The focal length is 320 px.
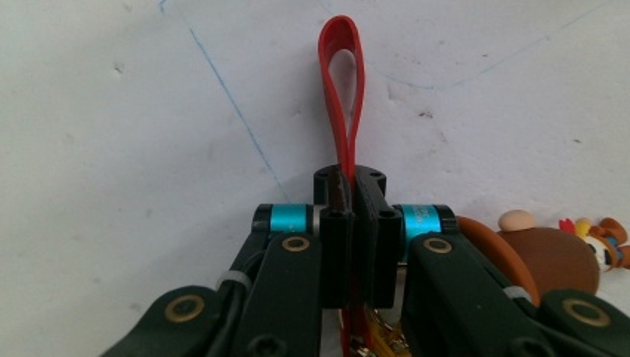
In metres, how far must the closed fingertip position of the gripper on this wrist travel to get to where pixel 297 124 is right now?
0.032

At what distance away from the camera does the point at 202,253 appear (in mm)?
108

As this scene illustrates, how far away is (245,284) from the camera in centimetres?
6.6

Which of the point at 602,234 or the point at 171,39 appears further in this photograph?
the point at 171,39

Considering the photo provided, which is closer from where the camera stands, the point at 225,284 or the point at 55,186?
the point at 225,284

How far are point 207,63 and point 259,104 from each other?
0.028m

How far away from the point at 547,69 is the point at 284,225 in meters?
0.122

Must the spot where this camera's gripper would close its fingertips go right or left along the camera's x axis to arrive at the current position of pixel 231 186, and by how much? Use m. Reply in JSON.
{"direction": "left", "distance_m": 0.039}

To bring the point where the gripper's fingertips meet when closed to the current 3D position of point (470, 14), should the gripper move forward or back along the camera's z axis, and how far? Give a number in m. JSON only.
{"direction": "forward", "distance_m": 0.018}

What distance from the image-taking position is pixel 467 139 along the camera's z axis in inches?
4.66

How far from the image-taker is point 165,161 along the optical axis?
116 mm

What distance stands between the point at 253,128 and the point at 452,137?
0.073 metres

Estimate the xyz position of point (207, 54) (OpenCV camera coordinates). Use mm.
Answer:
(-43, -49, 127)

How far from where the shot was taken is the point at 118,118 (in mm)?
120

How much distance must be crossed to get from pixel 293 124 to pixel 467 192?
0.067 metres

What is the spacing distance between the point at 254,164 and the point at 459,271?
7.7cm

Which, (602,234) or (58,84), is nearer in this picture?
(602,234)

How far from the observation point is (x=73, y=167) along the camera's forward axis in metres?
0.115

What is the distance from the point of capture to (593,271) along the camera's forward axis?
0.253 ft

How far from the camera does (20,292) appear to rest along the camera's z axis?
0.105m

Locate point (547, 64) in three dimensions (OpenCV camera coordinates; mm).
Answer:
(92, -45, 126)

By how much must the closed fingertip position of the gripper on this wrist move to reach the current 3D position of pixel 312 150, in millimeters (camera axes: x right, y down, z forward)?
(-10, -17, 4)

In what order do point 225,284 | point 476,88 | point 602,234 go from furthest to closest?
point 476,88 → point 602,234 → point 225,284

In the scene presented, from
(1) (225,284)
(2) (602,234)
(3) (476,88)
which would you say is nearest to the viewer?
(1) (225,284)

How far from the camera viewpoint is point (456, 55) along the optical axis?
127mm

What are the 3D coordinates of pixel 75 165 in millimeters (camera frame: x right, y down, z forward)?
(-87, -5, 116)
